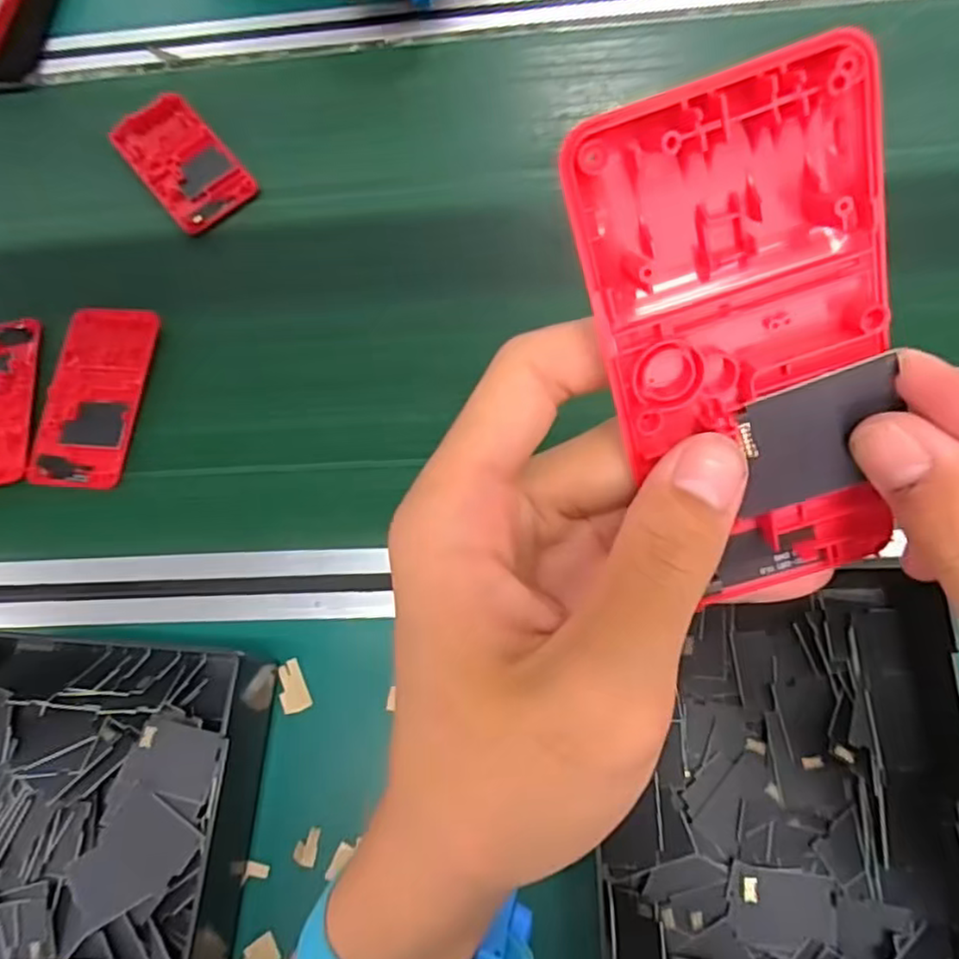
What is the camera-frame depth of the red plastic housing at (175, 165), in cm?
50.5
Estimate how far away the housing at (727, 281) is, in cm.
15.6
